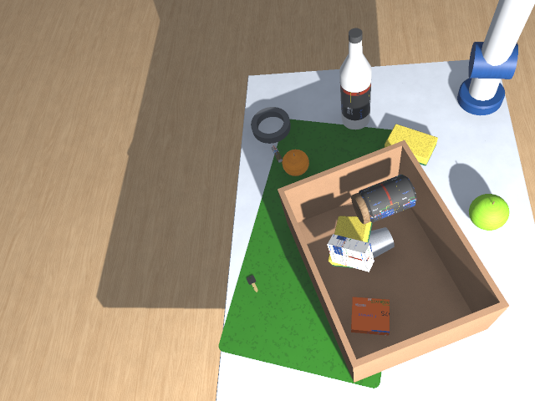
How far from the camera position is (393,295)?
106.5 centimetres

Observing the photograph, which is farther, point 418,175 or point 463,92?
point 463,92

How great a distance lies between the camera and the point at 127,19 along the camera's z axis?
281.6cm

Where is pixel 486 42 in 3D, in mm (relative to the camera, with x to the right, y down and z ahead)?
(493, -356, 1079)

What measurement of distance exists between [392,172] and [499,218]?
0.25m

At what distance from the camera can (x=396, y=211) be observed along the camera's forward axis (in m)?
1.01

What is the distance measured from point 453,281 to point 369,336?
0.732 ft

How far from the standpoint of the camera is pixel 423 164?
1207 millimetres

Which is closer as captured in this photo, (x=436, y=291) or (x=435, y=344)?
(x=435, y=344)

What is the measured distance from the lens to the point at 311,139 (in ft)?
4.28

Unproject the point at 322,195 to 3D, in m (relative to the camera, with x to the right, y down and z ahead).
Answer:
(0.127, -0.013, 1.113)

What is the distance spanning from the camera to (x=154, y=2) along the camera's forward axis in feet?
9.36

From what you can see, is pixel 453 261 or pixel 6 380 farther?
pixel 6 380

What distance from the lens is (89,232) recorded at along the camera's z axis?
2148 mm

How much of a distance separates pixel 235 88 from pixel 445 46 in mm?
1043

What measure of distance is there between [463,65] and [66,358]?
69.00 inches

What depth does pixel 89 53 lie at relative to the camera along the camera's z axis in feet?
8.94
